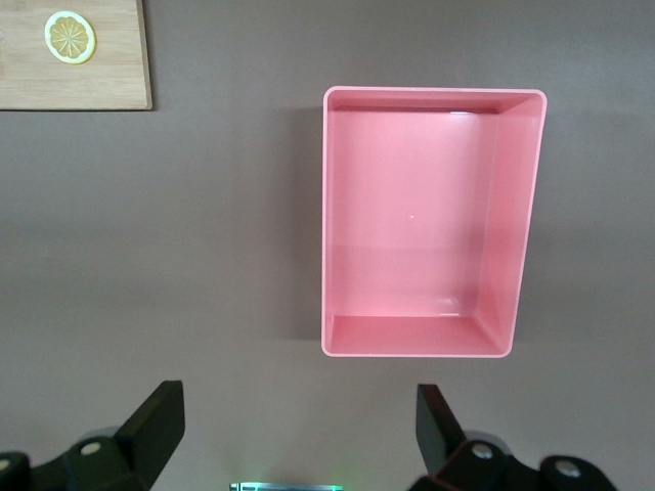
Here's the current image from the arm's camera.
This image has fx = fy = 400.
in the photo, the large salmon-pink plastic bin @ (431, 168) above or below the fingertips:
above
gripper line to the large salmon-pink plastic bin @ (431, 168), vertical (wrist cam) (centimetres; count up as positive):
+12.3
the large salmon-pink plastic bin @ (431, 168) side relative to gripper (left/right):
right
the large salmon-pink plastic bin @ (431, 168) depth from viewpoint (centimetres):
53.9
